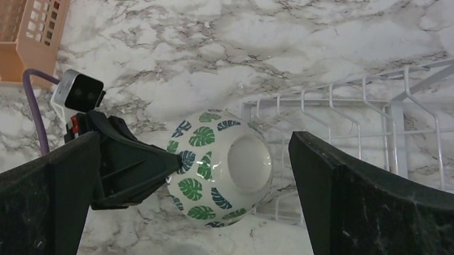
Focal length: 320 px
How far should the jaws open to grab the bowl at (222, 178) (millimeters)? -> I'd say 89 mm.
